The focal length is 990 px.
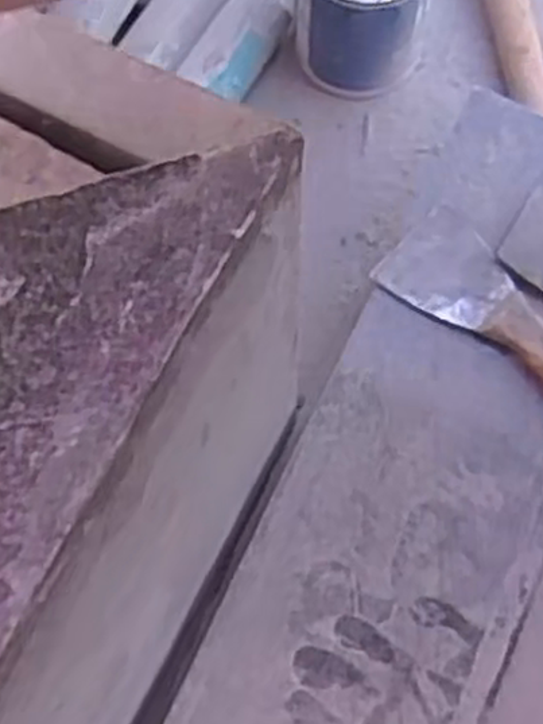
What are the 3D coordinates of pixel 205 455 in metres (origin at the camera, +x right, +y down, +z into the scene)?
(-0.044, 0.062, 0.679)

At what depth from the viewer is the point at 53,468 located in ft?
0.855

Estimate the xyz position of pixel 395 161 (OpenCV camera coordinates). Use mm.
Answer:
(97, -157, 759)

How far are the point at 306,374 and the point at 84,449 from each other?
0.442m

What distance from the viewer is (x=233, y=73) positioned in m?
0.737

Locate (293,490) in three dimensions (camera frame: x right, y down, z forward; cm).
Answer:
(1.3, 7.5, 59.3)

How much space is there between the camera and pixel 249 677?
0.564 meters

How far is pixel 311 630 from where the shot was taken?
0.573 metres

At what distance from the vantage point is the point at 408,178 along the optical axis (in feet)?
2.478

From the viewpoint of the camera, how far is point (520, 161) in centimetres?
65.7

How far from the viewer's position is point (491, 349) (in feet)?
2.043

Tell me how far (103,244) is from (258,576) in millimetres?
340

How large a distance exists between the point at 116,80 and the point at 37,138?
3.3cm

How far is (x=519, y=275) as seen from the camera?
62.8 cm

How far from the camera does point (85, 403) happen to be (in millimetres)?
265

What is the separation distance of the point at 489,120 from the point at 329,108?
0.148m
